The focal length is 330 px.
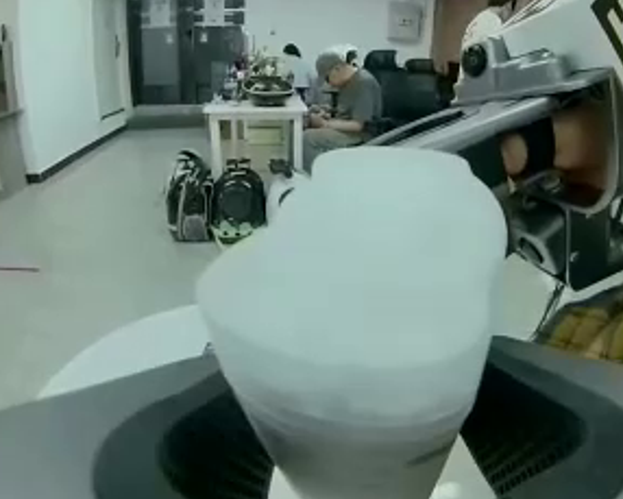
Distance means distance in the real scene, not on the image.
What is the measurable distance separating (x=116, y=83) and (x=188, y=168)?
11.568 feet

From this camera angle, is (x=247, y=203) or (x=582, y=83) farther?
(x=247, y=203)

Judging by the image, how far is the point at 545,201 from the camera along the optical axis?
5.55 inches

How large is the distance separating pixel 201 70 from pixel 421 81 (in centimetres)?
344.2

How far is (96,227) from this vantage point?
213.3 cm

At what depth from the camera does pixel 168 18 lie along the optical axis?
4.165 metres

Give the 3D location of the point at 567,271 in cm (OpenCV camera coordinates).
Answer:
(13.1, 1.7, 14.1)

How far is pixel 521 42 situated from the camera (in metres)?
0.120

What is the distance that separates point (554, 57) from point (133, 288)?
74.03 inches

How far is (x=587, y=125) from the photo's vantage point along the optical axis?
104 millimetres

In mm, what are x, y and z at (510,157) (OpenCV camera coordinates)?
(81, -35, 114)

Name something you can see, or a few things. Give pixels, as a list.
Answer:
- cotton swab container [351, 303]

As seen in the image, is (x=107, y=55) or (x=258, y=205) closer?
(x=258, y=205)

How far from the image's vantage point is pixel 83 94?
3267 mm

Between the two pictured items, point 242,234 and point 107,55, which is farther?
point 107,55

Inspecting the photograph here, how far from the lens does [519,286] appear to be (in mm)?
1625

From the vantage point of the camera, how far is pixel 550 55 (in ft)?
0.339

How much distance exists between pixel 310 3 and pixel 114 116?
3.304 meters
